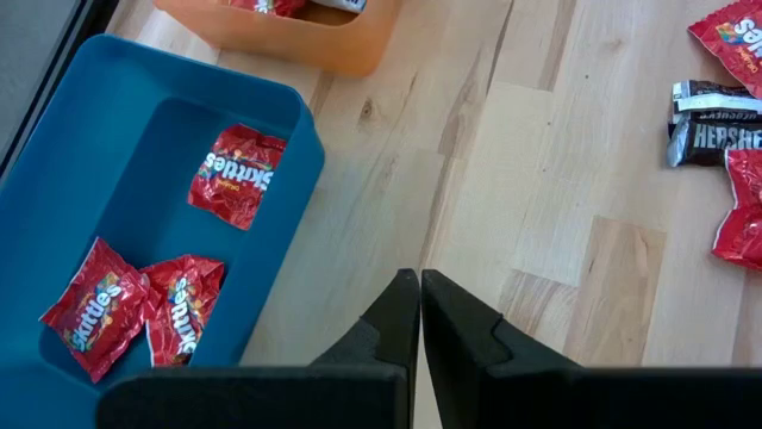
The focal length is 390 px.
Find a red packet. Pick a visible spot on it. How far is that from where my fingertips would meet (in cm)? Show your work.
Where the fingertips would meet: pixel (420, 285), depth: about 11.0 cm
Red packet: pixel (101, 310), depth: about 28.3 cm
Ahead = object depth - fingertip depth = 28.3 - 11.0 = 17.3 cm
Right of the fingertips: about -22.0 cm
Down from the fingertips: about 5.0 cm
Straight-line distance = sqrt(ahead^2 + right^2 + down^2) = sqrt(17.3^2 + (-22.0)^2 + 5.0^2) = 28.4 cm
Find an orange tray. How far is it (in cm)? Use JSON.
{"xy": [331, 39], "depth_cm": 25.3}
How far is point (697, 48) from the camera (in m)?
0.257
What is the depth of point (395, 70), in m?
0.295
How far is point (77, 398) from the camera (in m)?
0.274
